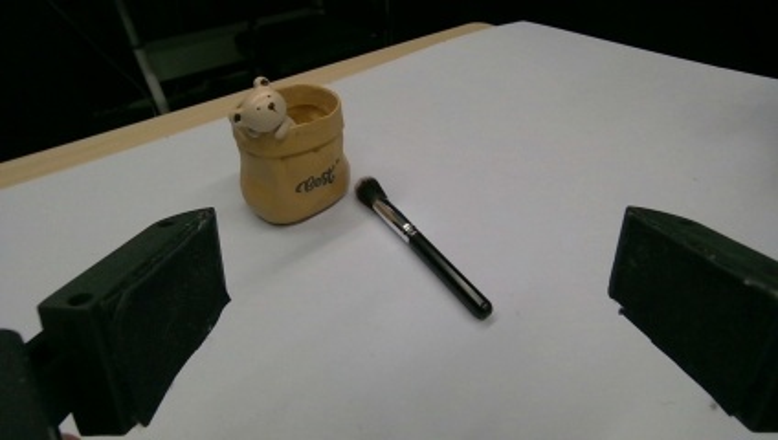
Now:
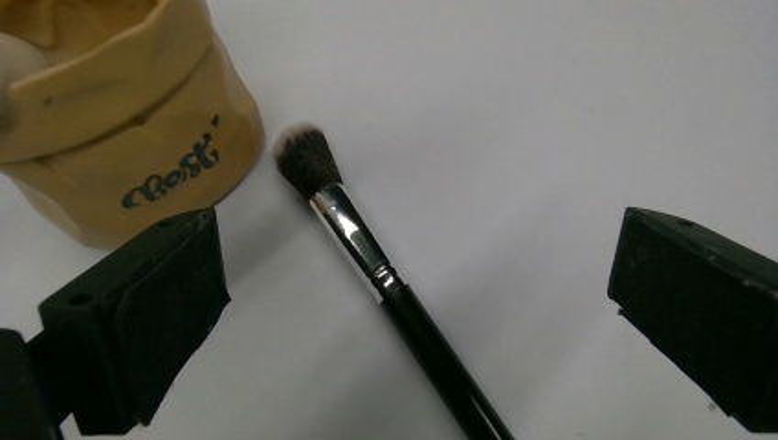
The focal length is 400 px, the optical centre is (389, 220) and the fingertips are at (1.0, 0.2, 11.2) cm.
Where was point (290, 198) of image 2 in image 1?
[361, 209]
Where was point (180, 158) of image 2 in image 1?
[322, 172]
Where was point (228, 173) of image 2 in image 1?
[335, 191]
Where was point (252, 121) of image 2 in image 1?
[347, 171]
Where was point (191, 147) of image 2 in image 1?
[327, 169]
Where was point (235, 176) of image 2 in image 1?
[337, 194]
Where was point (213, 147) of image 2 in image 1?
[334, 173]
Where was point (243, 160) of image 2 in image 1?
[341, 188]
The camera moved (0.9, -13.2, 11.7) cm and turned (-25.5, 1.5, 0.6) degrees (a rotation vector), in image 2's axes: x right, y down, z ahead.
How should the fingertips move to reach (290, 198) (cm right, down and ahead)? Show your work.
Match in image 1: (361, 209)
Lens distortion: small
Corrected for the turn = (361, 209) rotated by (25.5, -1.5, -0.6) degrees = (345, 16)
Disparity in y = 16 - 198 = -182 px
Pixels from centre = 16 - 220 = -204 px
Depth = (focal length * move down - pixels from centre * move ahead) / disparity = (400 * (-13.2) - (-204) * 11.7) / (-182) = (-5280 - (-2386.8)) / (-182) = -2893.2 / (-182) = 15.9 cm
Right of the camera = (x - centre x) * depth / focal length = (290 - 389) * 15.9 / 400 = -3.9 cm
Down from the camera = (y - centre y) * depth / focal length = (198 - 220) * 15.9 / 400 = -0.9 cm
From the fingertips = (right, down, depth) - fingertips = (-3.9, -0.9, 15.9) - (1.0, 0.2, 11.2) = (-4.9, -1.1, 4.7) cm
Between the fingers? no
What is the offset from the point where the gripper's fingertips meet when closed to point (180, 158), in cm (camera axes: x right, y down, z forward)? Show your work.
Match in image 1: (322, 172)
Lens distortion: small
Corrected for the turn = (322, 172) rotated by (25.5, -1.5, -0.6) degrees = (297, -33)
Disparity in y = -33 - 158 = -191 px
Pixels from centre = -33 - 220 = -253 px
Depth = (focal length * move down - pixels from centre * move ahead) / disparity = (400 * (-13.2) - (-253) * 11.7) / (-191) = (-5280 - (-2960.1)) / (-191) = -2319.9 / (-191) = 12.1 cm
Right of the camera = (x - centre x) * depth / focal length = (180 - 389) * 12.1 / 400 = -6.3 cm
Down from the camera = (y - centre y) * depth / focal length = (158 - 220) * 12.1 / 400 = -1.9 cm
From the fingertips = (right, down, depth) - fingertips = (-6.3, -1.9, 12.1) - (1.0, 0.2, 11.2) = (-7.3, -2.1, 0.9) cm
Between the fingers? no
